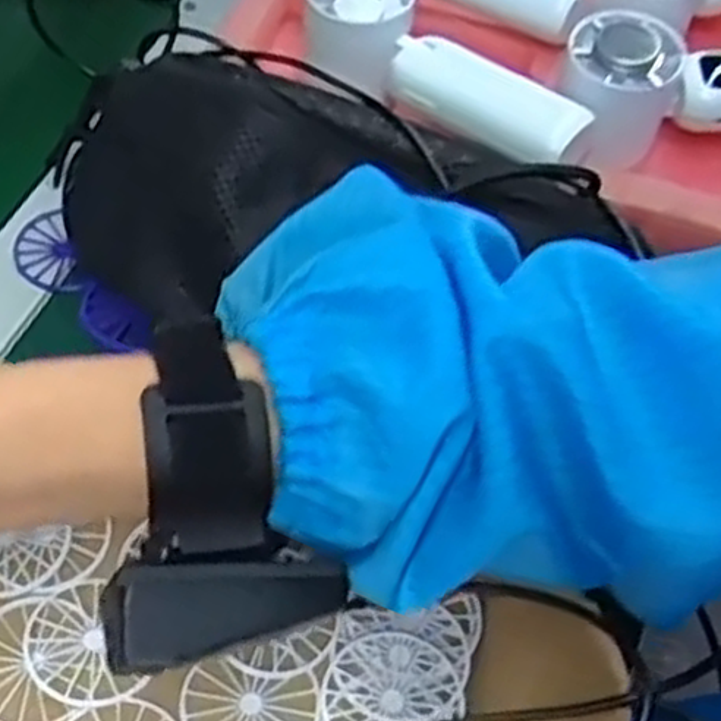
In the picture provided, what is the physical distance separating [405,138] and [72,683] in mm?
263

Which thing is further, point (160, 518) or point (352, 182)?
point (352, 182)

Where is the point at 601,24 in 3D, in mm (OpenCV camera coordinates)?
(115, -160, 536)

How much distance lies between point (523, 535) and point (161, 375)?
0.11m

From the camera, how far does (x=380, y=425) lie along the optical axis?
28.8 centimetres

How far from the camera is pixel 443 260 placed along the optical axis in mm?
303

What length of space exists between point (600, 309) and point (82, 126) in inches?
12.32

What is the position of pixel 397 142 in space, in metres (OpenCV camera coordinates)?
(0.015, -0.092, 0.465)

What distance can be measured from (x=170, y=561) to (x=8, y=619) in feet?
0.42

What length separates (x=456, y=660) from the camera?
0.39 metres

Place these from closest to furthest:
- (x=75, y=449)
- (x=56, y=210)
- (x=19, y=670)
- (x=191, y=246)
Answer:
(x=75, y=449)
(x=19, y=670)
(x=191, y=246)
(x=56, y=210)

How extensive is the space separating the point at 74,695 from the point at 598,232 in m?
0.29

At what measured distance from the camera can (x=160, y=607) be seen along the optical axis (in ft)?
0.97

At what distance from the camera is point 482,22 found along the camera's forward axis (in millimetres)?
582

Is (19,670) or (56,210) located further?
(56,210)

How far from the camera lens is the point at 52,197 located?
52.6cm

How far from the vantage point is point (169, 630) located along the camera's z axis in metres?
0.30

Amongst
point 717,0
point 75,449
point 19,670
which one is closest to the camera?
point 75,449

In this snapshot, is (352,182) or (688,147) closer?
(352,182)

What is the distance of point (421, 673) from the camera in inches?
15.12

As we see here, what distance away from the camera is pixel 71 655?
380 mm

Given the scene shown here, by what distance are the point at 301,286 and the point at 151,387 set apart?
0.05 m

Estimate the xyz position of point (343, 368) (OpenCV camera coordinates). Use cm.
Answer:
(-0.5, 0.2, 29.3)
